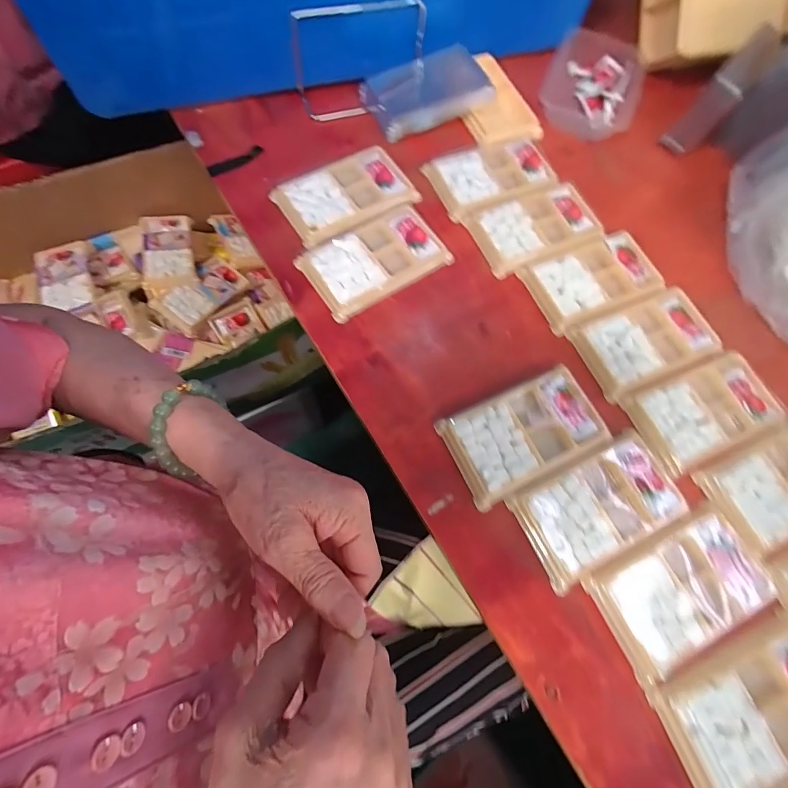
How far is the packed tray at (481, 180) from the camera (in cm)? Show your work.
Edge pixels: (437, 194), (540, 151)
True size ≈ 12.5 cm
Size in pixels = √((540 - 437)² + (194 - 151)²) = 112 px
Focal length ≈ 400 px
Depth = focal length × true size / size in pixels = 400 × 12.5 / 112 = 44.6 cm
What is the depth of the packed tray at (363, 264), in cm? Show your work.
Edge pixels: (316, 292), (430, 228)
True size ≈ 13.0 cm
Size in pixels = √((430 - 316)² + (292 - 228)²) = 131 px
Depth = focal length × true size / size in pixels = 400 × 13.0 / 131 = 39.7 cm
